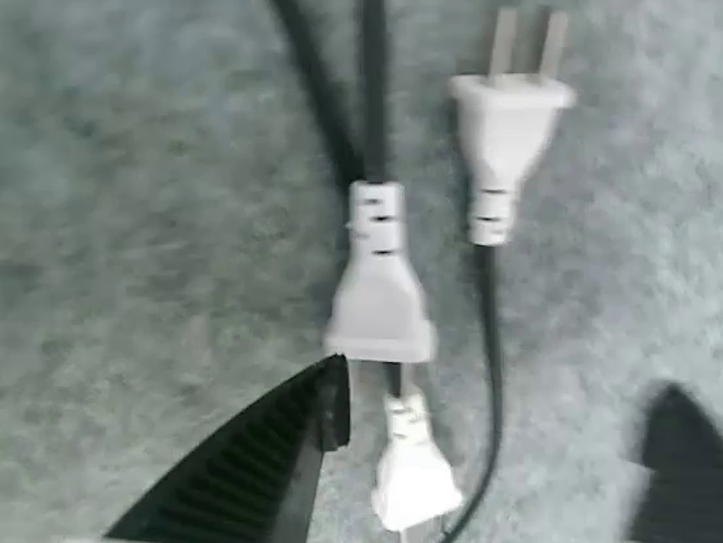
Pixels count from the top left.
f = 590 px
Q1. Using depth, how far is pixel <465, 325> from pixel <12, 360>? Answer in millimetres. Number only.
A1. 117

Q2. Estimate the real-world distance between pixel <176, 53> and pixel <157, 205>. Answer in millimetres. Number only.
A2. 31

Q3. Distance of pixel <176, 53> from the lens? Answer in millimetres. Number only.
A3. 116

